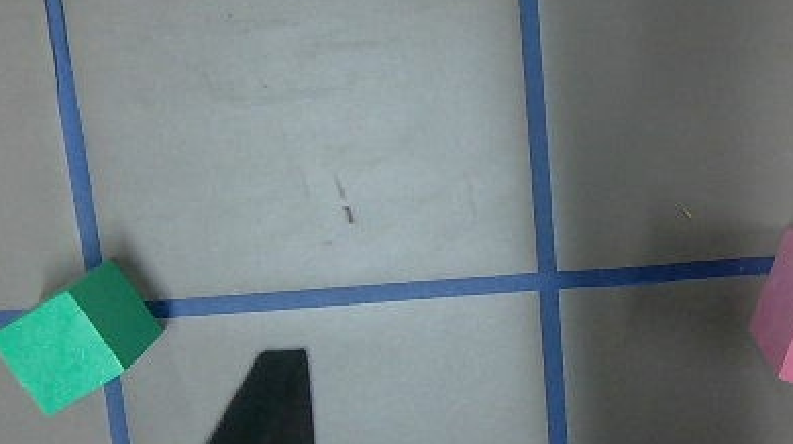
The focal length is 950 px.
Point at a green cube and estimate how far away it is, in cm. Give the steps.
Location: (70, 345)
Opposite edges: (52, 298), (106, 382)
Apparent span = √((106 − 52)² + (382 − 298)²) = 100 px
True span ≈ 4.8 cm
Depth = focal length × true span ÷ apparent span = 950 × 4.8 ÷ 100 = 45.6 cm
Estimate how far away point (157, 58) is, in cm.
48.3
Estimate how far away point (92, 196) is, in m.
0.496
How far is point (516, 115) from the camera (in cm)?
48.7
